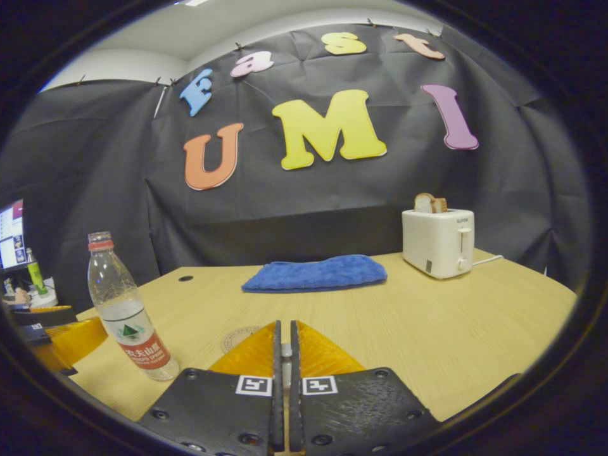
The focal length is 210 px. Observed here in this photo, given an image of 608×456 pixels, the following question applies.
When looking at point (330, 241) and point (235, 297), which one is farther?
point (330, 241)

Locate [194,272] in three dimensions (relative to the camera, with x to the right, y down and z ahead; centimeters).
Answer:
(-42.2, 19.6, 68.8)

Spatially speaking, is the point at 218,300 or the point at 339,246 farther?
the point at 339,246

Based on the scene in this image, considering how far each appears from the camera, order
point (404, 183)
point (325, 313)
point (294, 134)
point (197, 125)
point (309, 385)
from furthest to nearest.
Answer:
point (197, 125)
point (294, 134)
point (404, 183)
point (325, 313)
point (309, 385)

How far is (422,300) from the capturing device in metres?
0.327

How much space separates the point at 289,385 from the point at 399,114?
0.772 metres

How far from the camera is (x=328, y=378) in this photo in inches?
2.57

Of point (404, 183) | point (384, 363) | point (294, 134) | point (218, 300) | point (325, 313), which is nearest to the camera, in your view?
point (384, 363)

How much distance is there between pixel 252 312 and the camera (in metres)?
0.375

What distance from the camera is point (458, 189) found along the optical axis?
517 millimetres

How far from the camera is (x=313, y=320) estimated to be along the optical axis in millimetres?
330

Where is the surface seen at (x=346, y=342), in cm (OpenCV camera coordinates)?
(6.7, 19.1, 25.4)

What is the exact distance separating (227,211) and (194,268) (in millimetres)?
317

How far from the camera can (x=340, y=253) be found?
2.196 ft

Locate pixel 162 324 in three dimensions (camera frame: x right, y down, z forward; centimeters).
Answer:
(-29.0, 22.9, 30.2)

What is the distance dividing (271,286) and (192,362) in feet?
0.977

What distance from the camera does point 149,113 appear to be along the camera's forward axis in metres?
0.813

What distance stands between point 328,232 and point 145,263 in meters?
0.884

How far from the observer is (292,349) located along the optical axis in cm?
9.8

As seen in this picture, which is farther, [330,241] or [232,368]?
[330,241]

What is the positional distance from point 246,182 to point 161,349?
0.665 meters

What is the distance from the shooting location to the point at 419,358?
0.177 metres

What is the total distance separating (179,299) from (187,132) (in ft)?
2.918
